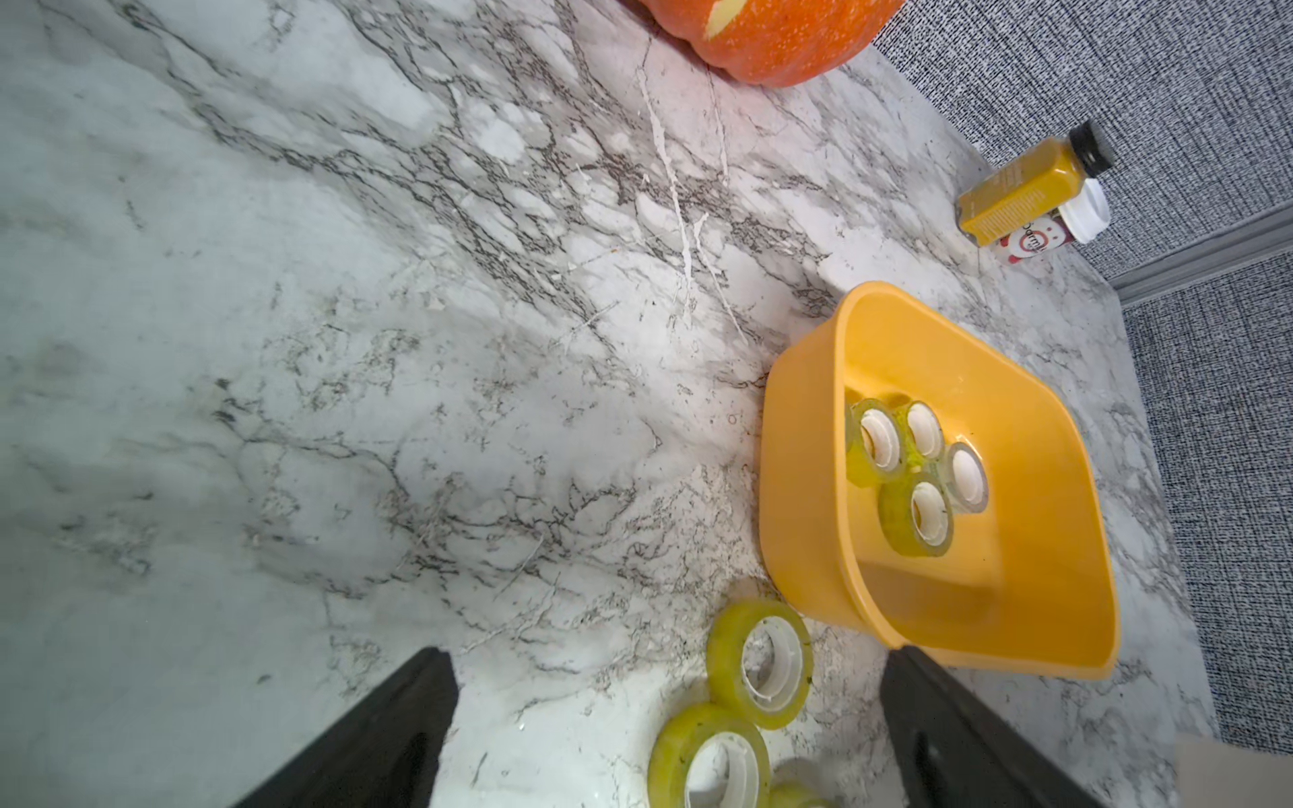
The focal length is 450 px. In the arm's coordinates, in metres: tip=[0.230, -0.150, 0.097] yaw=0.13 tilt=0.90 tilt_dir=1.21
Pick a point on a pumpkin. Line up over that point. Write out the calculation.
Pumpkin: pixel (774, 43)
Spot straight below the gripper: (539, 621)
Gap right in the picture ≈ 0.094 m
Gap up in the picture ≈ 0.271 m
Picture right, in the arm's axes = (cos(yaw), sin(yaw)) = (cos(0.13), sin(0.13)) = (0.992, 0.130)
Picture up, in the arm's axes = (-sin(yaw), cos(yaw)) = (-0.130, 0.992)
Move = gap right × picture right + gap up × picture up = 0.094 × (0.992, 0.130) + 0.271 × (-0.130, 0.992) = (0.058, 0.281) m
Goal = tip + move = (0.230, -0.150) + (0.058, 0.281) = (0.288, 0.131) m
Distance to move = √(0.058² + 0.281²) = 0.287 m
Already lined up (within 0.02 m)? 0.287 ≥ 0.02, so no
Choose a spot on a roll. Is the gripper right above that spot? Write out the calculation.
Roll: pixel (756, 624)
Spot straight below the gripper: (539, 621)
Gap right in the picture ≈ 0.088 m
Gap up in the picture ≈ -0.004 m
Picture right, in the arm's axes = (cos(yaw), sin(yaw)) = (cos(0.13), sin(0.13)) = (0.992, 0.130)
Picture up, in the arm's axes = (-sin(yaw), cos(yaw)) = (-0.130, 0.992)
Move = gap right × picture right + gap up × picture up = 0.088 × (0.992, 0.130) + (-0.004) × (-0.130, 0.992) = (0.088, 0.007) m
Goal = tip + move = (0.230, -0.150) + (0.088, 0.007) = (0.318, -0.143) m
Distance to move = √(0.088² + 0.007²) = 0.088 m
Lined up (within 0.02 m)? 0.088 ≥ 0.02, so no
